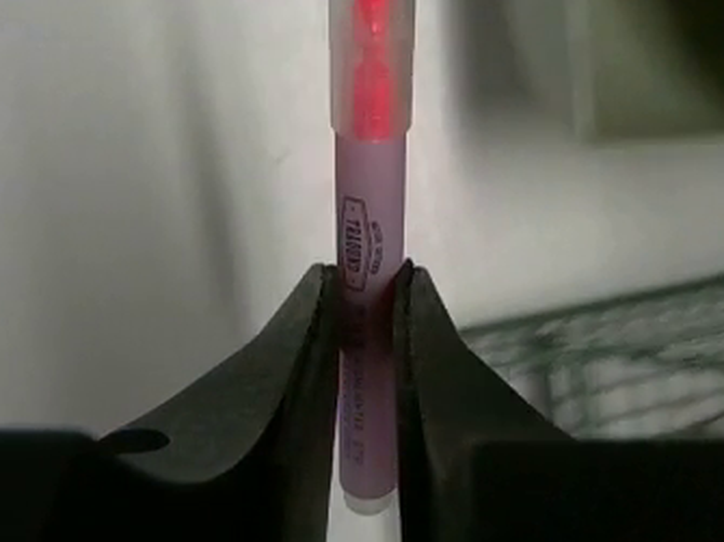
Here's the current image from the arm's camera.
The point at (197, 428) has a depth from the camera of 81 millimetres.
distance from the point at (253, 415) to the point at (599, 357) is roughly 273 millimetres
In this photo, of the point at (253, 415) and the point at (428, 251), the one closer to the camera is the point at (253, 415).
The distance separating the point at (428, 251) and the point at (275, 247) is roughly 58 millimetres.
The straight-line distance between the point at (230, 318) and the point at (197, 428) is 238 millimetres.
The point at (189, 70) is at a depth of 302 millimetres.
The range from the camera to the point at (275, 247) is 315 millimetres.
